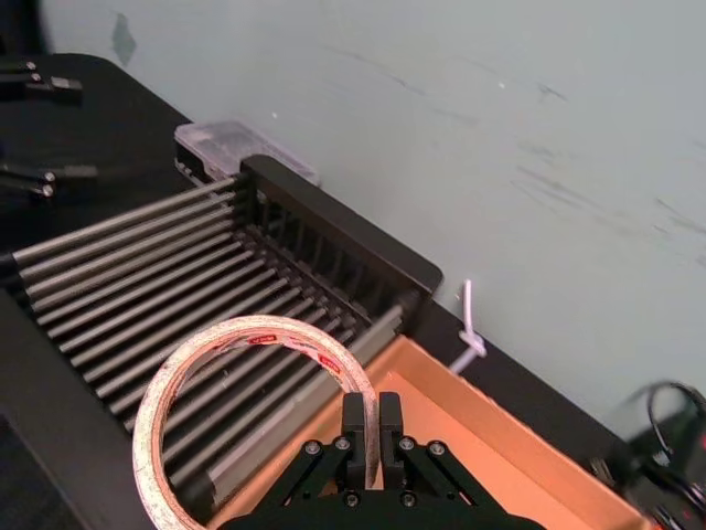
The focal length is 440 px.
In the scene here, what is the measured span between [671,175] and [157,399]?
0.331 m

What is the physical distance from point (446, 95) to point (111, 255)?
299 mm

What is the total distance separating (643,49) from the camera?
0.270 m

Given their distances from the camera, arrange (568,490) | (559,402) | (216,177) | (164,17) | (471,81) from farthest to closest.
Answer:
(164,17) > (216,177) > (559,402) > (471,81) > (568,490)

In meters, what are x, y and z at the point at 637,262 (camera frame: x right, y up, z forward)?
(0.208, 0.007, 0.319)

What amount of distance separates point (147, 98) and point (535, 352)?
632mm

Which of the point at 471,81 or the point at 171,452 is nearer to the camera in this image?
the point at 171,452

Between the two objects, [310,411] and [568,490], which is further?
[568,490]

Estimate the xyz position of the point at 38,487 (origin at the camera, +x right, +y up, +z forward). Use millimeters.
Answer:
(-183, -125, 248)

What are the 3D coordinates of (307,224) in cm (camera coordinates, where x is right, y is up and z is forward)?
(-4.2, 4.1, 37.7)

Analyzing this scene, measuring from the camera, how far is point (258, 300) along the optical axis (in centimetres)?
37.8

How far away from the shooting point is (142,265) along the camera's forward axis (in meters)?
0.367

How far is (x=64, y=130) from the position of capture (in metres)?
0.532

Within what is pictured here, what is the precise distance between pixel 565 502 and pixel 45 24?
3.641ft

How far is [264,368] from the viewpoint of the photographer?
337 mm

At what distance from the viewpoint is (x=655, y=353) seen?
33.6 cm

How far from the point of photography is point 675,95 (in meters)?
0.268

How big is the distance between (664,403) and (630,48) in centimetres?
27.0

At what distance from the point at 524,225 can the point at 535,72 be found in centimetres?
11.9

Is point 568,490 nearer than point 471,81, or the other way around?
point 568,490

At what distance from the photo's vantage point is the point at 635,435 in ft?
1.221

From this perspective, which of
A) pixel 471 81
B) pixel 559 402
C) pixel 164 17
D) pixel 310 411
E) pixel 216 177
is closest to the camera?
pixel 310 411

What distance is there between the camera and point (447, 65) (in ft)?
1.166
